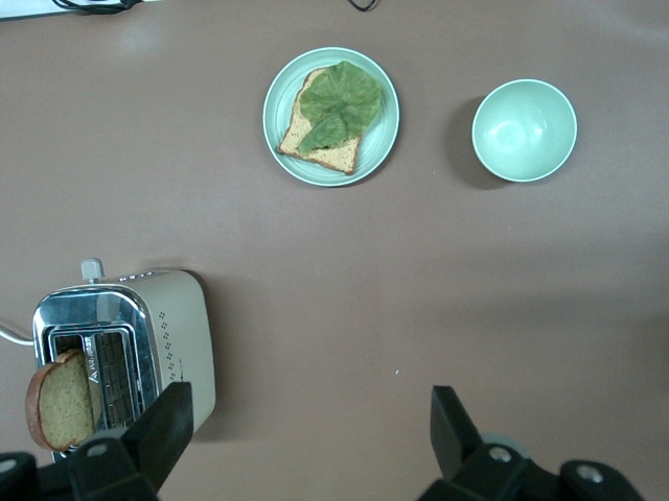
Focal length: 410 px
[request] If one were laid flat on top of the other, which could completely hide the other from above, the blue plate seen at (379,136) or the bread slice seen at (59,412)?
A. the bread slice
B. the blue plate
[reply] B. the blue plate
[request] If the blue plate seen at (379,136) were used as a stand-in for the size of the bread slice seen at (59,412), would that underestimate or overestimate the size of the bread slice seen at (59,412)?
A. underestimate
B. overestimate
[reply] B. overestimate
